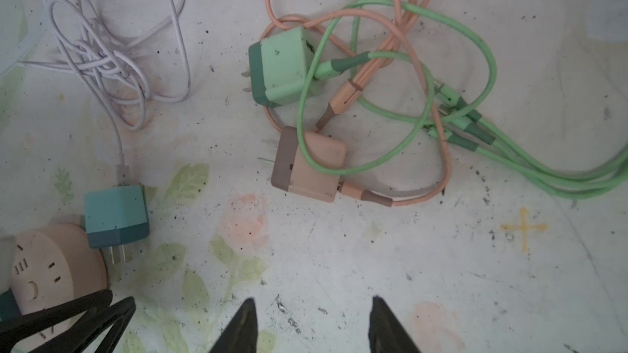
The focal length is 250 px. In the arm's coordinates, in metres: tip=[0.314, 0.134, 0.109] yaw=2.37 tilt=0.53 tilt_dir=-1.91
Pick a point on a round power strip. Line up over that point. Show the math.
Round power strip: pixel (59, 269)
Spot straight below the gripper: (346, 237)
Offset right in the picture ≈ -0.243 m
Offset up in the picture ≈ -0.034 m
Picture right, in the arm's axes = (cos(yaw), sin(yaw)) = (cos(2.37), sin(2.37)) = (-0.717, 0.697)
Picture up, in the arm's axes = (-sin(yaw), cos(yaw)) = (-0.697, -0.717)
Move = offset right · picture right + offset up · picture up = -0.243 · (-0.717, 0.697) + (-0.034) · (-0.697, -0.717) = (0.198, -0.145) m
Target = tip + move = (0.314, 0.134) + (0.198, -0.145) = (0.512, -0.011) m
Distance to move = √(0.198² + (-0.145)²) = 0.245 m
Lined up to begin with (within 0.02 m)? 0.245 ≥ 0.02, so no
